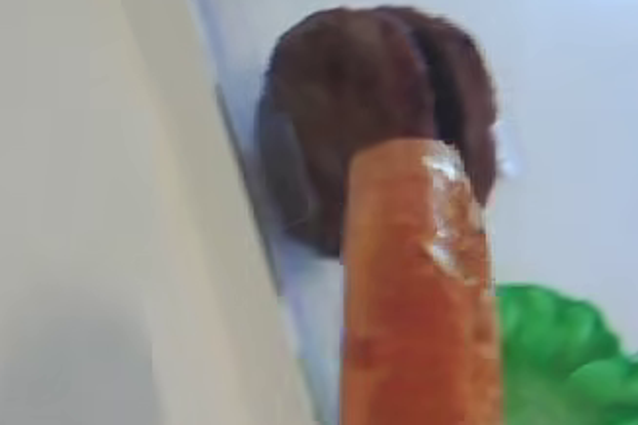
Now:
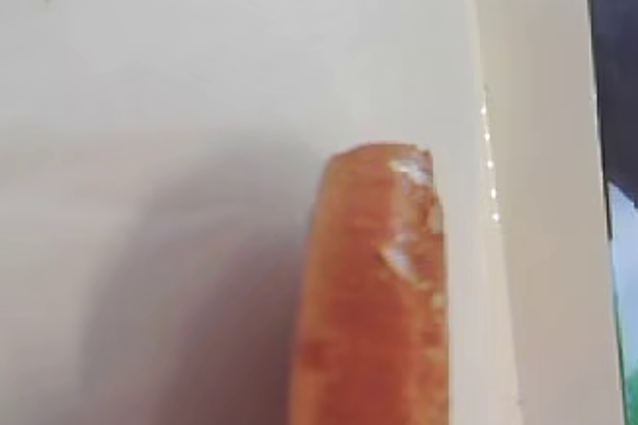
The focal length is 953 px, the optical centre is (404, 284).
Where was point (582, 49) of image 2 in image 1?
[221, 152]
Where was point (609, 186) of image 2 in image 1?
[265, 235]
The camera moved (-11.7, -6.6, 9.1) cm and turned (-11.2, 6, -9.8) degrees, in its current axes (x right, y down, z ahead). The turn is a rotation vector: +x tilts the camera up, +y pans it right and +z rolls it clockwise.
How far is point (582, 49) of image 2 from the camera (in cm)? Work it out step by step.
Match in image 1: (221, 152)
Lens distortion: small
Without the rotation = (221, 152) rotated by (11.2, -6, 9.8) degrees = (147, -92)
Shift in x = 147 - 582 = -435 px
Pixels from centre = 147 - 404 = -257 px
Depth = (focal length * move right - pixels from centre * move ahead) / shift = (953 * (-11.7) - (-257) * 9.1) / (-435) = (-11150.1 - (-2338.7)) / (-435) = -8811.4 / (-435) = 20.3 cm
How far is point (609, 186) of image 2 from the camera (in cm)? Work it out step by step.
Match in image 1: (265, 235)
Lens distortion: small
Without the rotation = (265, 235) rotated by (11.2, -6, 9.8) degrees = (182, 8)
Shift in x = 182 - 609 = -427 px
Pixels from centre = 182 - 404 = -222 px
Depth = (focal length * move right - pixels from centre * move ahead) / shift = (953 * (-11.7) - (-222) * 9.1) / (-427) = (-11150.1 - (-2020.2)) / (-427) = -9129.9 / (-427) = 21.4 cm
